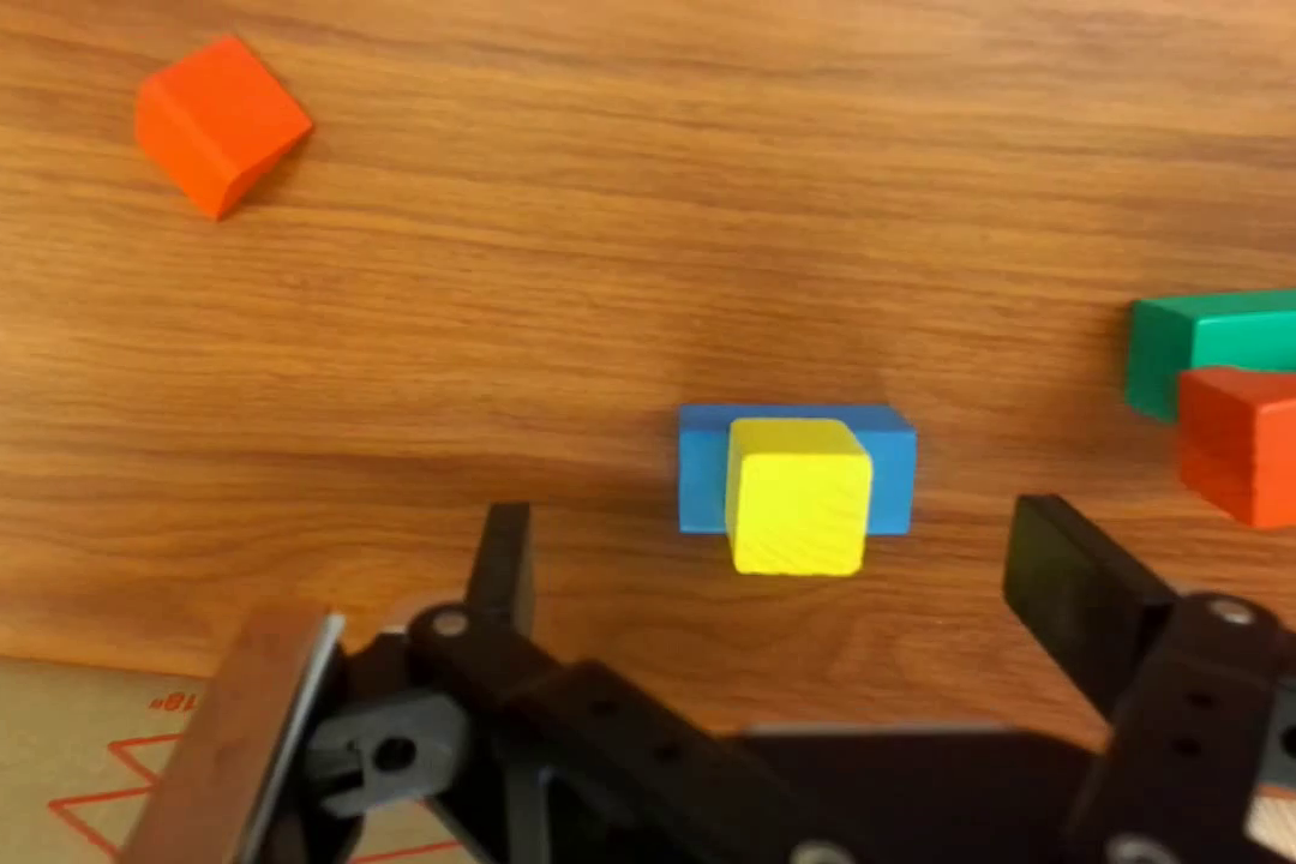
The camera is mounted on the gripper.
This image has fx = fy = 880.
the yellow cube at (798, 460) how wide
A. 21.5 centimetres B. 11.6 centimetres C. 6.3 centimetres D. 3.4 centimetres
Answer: D.
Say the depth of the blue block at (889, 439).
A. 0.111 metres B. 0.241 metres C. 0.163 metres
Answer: B.
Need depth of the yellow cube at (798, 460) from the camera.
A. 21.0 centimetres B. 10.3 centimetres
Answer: A.
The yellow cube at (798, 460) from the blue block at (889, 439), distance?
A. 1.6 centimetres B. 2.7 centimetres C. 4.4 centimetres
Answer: C.
